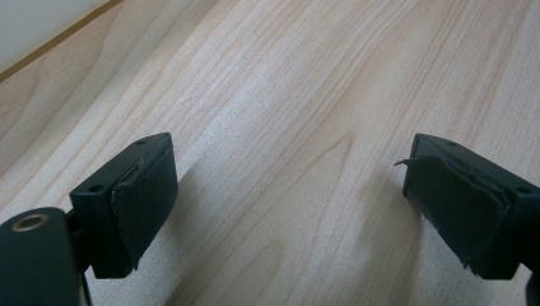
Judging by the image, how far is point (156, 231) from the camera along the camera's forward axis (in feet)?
0.249

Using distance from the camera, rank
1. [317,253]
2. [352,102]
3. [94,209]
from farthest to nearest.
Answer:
[352,102], [317,253], [94,209]

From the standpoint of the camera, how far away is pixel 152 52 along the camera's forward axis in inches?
4.97

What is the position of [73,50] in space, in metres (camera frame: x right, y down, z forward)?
(-0.091, -0.048, 0.127)

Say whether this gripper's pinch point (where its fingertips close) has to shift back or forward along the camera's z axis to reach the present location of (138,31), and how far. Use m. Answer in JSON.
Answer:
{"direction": "forward", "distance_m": 0.020}

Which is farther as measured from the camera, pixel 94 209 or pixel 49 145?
pixel 49 145

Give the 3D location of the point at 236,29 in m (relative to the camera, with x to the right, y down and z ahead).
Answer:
(-0.016, -0.059, 0.132)

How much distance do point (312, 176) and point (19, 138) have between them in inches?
4.55

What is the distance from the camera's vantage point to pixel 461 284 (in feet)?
0.284

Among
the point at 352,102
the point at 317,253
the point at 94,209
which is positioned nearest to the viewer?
the point at 94,209

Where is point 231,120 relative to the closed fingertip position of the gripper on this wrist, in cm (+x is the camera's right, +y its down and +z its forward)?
(-2.6, -1.5, 0.0)

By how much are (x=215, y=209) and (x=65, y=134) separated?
0.069 metres

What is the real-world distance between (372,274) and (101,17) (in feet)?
0.540

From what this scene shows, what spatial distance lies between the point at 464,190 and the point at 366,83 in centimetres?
6.8

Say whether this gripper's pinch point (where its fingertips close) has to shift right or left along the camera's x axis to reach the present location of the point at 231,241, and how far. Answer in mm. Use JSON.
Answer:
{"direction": "left", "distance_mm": 23}

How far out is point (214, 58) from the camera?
0.125m

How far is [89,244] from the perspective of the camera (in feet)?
0.198

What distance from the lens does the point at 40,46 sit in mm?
124

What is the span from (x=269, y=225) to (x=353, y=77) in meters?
0.073

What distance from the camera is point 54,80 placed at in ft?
0.393

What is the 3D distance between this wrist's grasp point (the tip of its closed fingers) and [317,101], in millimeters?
26

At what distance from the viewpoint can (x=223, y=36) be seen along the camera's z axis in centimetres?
13.1

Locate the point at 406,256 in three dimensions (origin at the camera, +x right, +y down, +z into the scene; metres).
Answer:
(0.045, 0.034, 0.090)

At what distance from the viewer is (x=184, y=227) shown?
94mm

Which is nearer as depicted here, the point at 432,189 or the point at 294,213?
the point at 432,189

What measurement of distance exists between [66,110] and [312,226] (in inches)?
4.30

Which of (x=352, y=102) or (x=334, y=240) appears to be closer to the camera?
(x=334, y=240)
